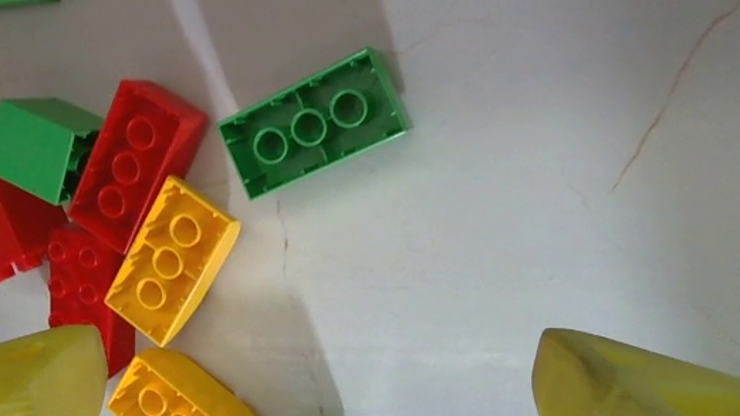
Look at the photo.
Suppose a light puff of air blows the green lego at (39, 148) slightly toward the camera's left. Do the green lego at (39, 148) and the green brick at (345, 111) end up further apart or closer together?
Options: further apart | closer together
further apart
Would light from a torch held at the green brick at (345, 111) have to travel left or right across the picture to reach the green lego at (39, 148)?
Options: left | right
left
